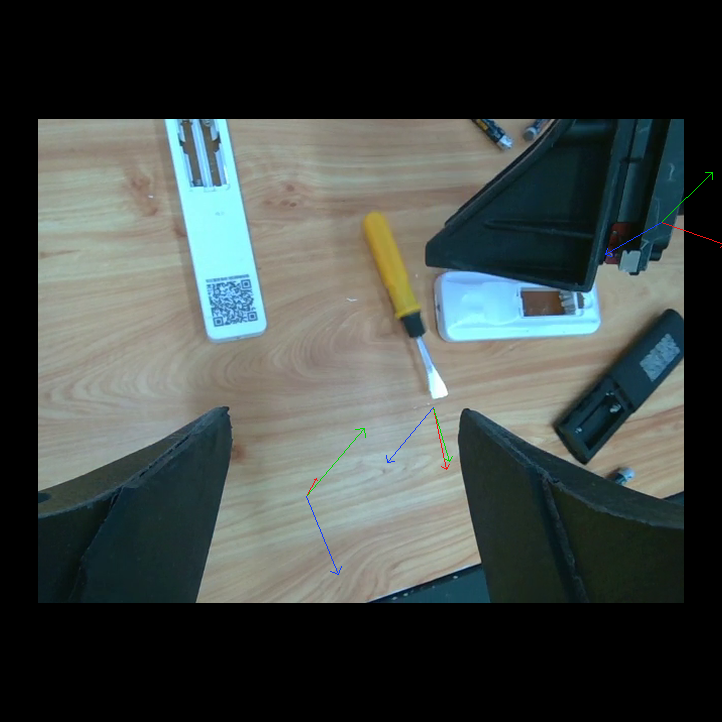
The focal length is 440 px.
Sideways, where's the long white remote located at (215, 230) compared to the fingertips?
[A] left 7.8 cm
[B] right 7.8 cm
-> [A] left 7.8 cm
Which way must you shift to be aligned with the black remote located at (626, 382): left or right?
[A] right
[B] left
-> [A] right
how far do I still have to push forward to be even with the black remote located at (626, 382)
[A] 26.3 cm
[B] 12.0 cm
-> [B] 12.0 cm
